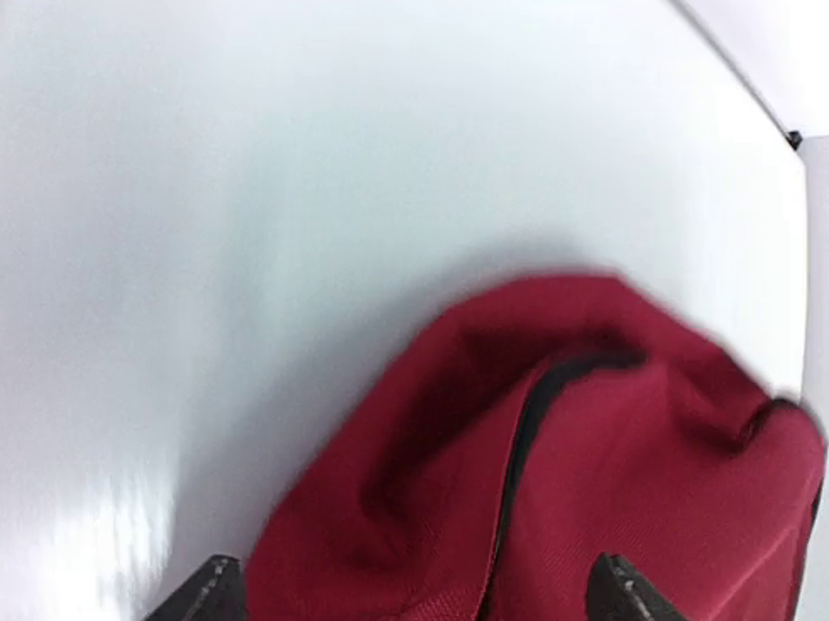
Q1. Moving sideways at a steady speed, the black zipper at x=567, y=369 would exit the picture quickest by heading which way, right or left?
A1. right

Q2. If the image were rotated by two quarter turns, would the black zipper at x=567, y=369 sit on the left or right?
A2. left

